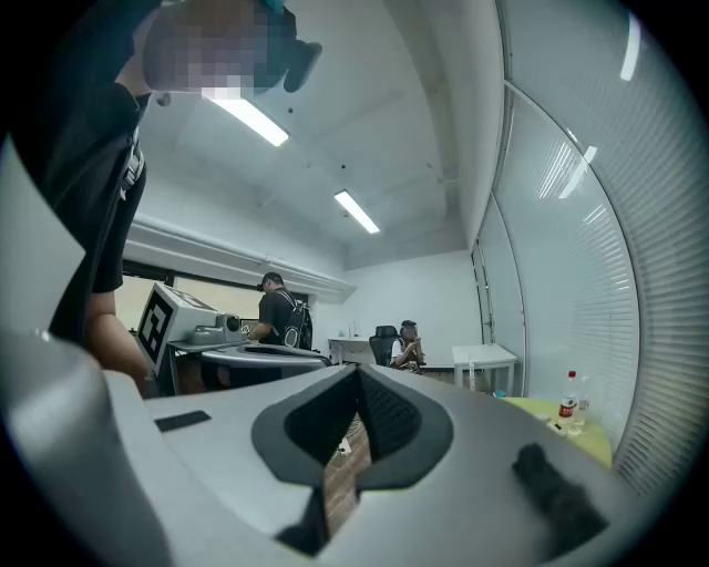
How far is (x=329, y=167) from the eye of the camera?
2173mm

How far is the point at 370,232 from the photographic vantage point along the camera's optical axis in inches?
121.64

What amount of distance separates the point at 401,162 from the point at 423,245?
194.5 cm

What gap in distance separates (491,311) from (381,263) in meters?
2.61

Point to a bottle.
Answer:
(569, 399)

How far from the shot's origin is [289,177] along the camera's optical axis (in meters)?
2.22

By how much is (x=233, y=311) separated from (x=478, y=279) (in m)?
4.44

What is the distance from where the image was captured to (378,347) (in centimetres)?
220.4

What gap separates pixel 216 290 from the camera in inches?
83.26

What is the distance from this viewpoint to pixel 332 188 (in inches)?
102.40

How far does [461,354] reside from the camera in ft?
5.31

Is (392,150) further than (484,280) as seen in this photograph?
No

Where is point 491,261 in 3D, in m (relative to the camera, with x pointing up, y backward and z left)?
(0.275, -1.849, -1.787)

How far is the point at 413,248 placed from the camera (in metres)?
3.73

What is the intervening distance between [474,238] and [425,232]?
1.37 metres

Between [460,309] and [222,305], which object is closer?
[222,305]

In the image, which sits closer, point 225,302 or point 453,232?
point 225,302

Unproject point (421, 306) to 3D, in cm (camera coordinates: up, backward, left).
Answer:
(-51.4, -345.8, -141.0)

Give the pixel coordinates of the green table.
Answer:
(595, 442)
